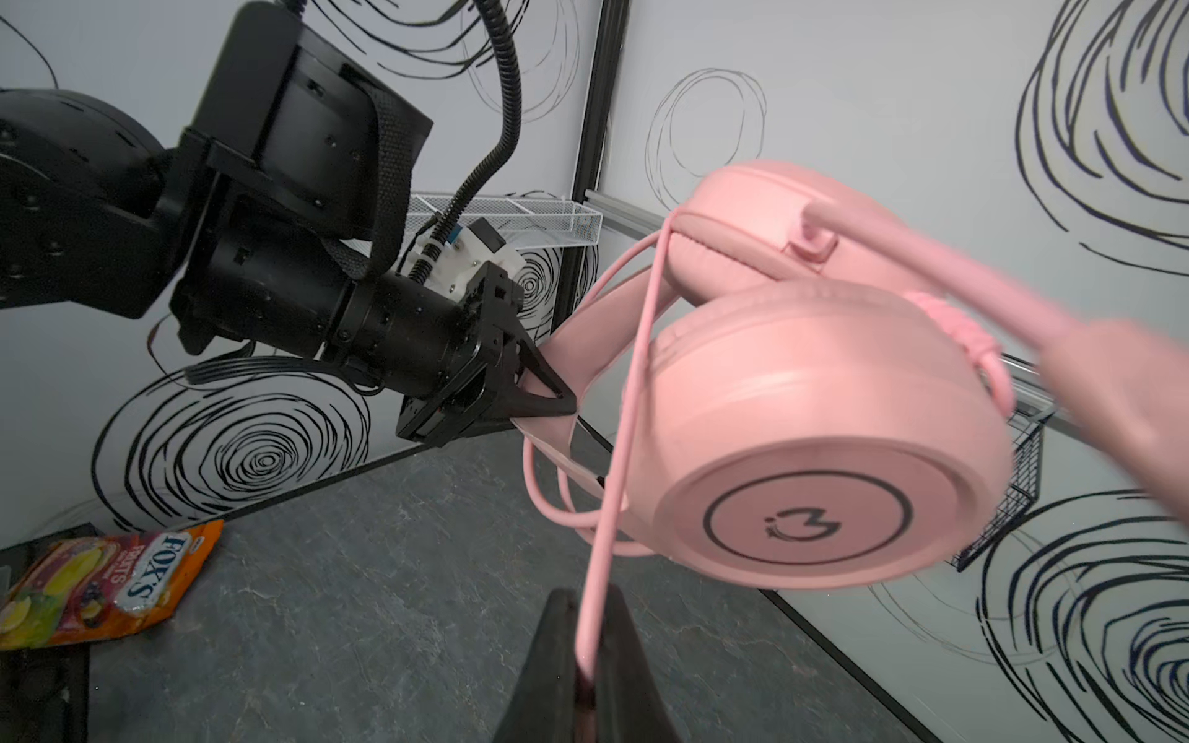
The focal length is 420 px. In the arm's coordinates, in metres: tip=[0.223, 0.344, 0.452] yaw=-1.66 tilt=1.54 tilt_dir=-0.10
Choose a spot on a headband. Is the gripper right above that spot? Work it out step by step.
Headband: at (591, 315)
Going straight down, the gripper lands at: (576, 606)
Offset right in the picture ~ 0.013 m
Offset up in the picture ~ 0.204 m
Picture right, in the arm's axes = (cos(yaw), sin(yaw)) = (cos(-1.66), sin(-1.66)) = (-0.089, -0.996)
Picture up, in the arm's axes = (-sin(yaw), cos(yaw)) = (0.996, -0.089)
Move = offset right * picture right + offset up * picture up = 0.013 * (-0.089, -0.996) + 0.204 * (0.996, -0.089) = (0.202, -0.031) m
New position = tip + move = (0.223, 0.344) + (0.202, -0.031) = (0.425, 0.313) m
Length of the move = sqrt(0.202**2 + (-0.031)**2) = 0.204 m
Lined up (within 0.02 m)? 0.204 >= 0.02, so no
